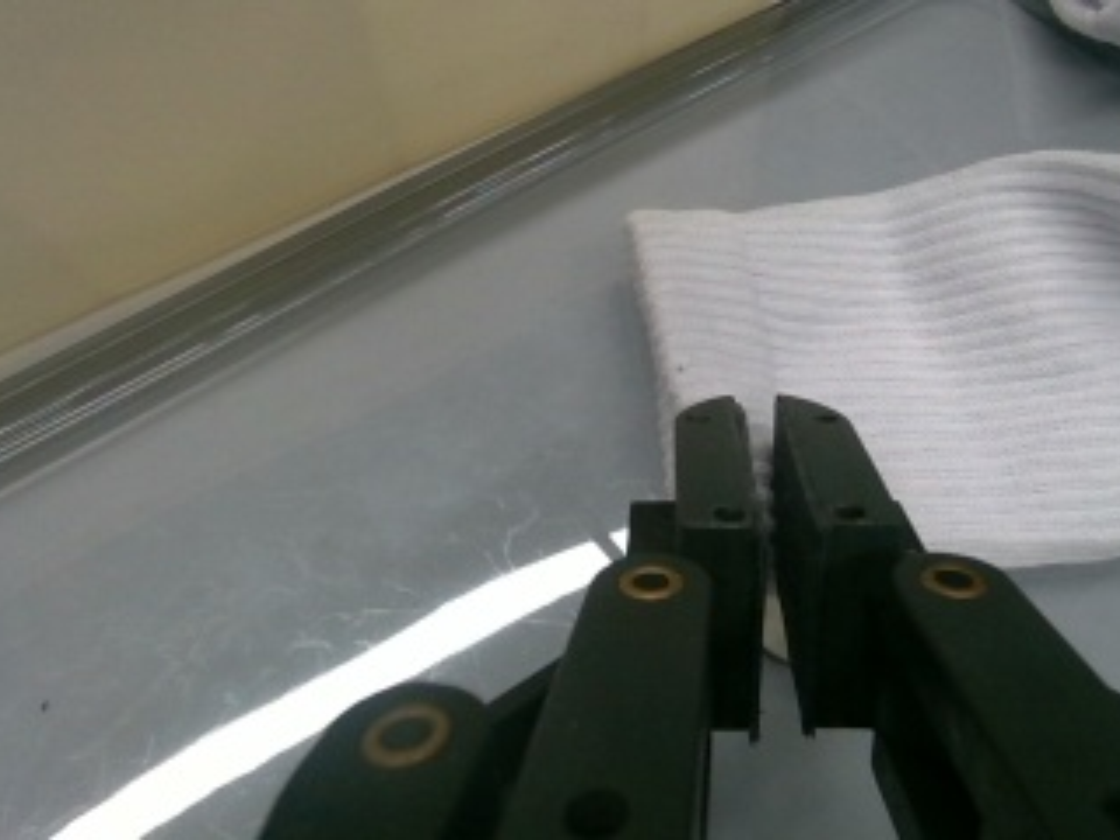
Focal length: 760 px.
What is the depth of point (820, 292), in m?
0.119
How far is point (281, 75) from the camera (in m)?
0.118
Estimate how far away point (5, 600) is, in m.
0.113
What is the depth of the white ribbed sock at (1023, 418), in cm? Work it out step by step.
Real span ≈ 5.9 cm
Opposite edges: (1023, 155), (1023, 561)
Span in the image = 561 − 155 = 406 px
Distance = focal length × real span / span in the image = 760 × 5.9 / 406 = 11.0 cm
